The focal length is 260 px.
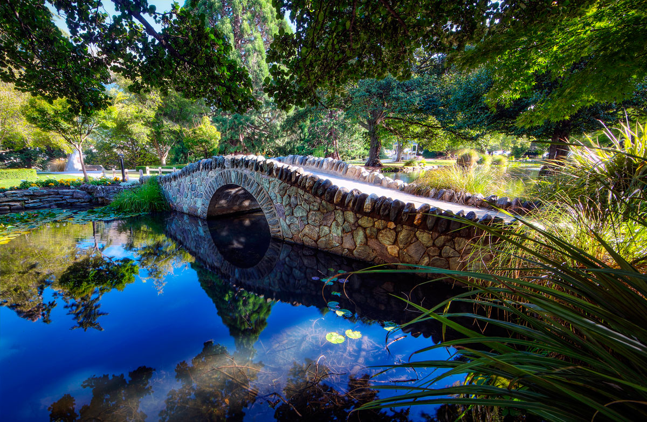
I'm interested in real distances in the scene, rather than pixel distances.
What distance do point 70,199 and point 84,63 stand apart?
9257 millimetres

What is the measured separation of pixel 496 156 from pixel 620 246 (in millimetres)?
22197

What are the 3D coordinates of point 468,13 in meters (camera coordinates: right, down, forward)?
(1.44, -1.97, 2.57)

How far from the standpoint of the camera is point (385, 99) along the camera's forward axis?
1330 cm

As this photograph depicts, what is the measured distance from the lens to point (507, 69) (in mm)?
5488

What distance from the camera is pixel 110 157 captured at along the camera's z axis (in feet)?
81.0

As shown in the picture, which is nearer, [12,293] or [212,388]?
[212,388]

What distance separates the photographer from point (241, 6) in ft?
60.0

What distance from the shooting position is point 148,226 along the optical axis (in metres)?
7.26

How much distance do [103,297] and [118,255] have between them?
177 cm

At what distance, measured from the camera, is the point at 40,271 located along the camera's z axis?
4.30 meters

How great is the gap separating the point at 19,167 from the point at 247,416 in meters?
33.6

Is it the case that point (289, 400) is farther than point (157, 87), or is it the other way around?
point (157, 87)

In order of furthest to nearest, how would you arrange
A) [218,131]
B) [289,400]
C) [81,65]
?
[218,131] → [81,65] → [289,400]

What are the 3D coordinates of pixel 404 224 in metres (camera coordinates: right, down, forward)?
(1.27, 0.22, 4.08)

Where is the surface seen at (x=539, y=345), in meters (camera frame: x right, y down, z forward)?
(0.76, 0.47, 0.91)

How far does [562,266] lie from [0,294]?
19.8 feet

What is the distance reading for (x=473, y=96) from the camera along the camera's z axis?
12.0 meters

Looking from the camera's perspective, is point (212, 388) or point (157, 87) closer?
point (212, 388)

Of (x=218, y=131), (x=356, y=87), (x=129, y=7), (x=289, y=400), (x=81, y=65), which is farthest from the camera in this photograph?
(x=218, y=131)

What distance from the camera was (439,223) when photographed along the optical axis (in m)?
3.71

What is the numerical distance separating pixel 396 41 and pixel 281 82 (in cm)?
134

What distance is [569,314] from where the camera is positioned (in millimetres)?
815
